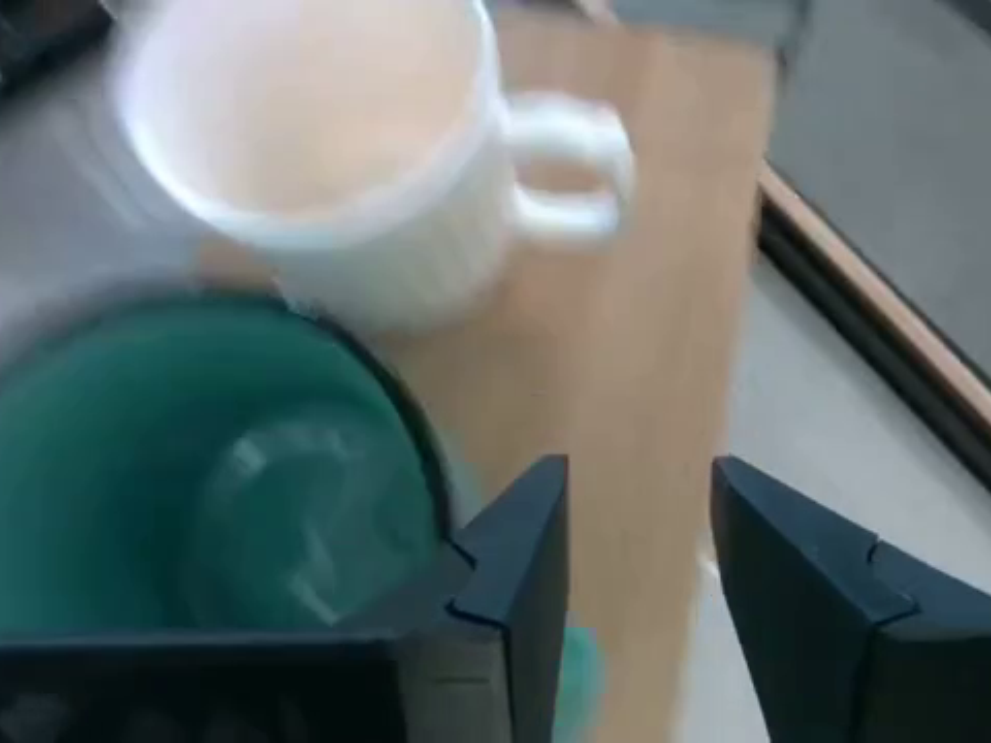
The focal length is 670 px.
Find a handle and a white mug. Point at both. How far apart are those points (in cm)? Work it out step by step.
Handle: pixel (562, 126), depth ≈ 15.9 cm
White mug: pixel (382, 246), depth ≈ 15.5 cm
Gap across the image ≈ 5.1 cm
Depth gap = 15.9 − 15.5 = 0.4 cm
Straight-line distance = √(gap across the image² + depth gap²) = √(5.1² + 0.4²) = 5.1 cm
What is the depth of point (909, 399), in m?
0.38
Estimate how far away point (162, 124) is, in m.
0.15
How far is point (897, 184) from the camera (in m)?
1.39
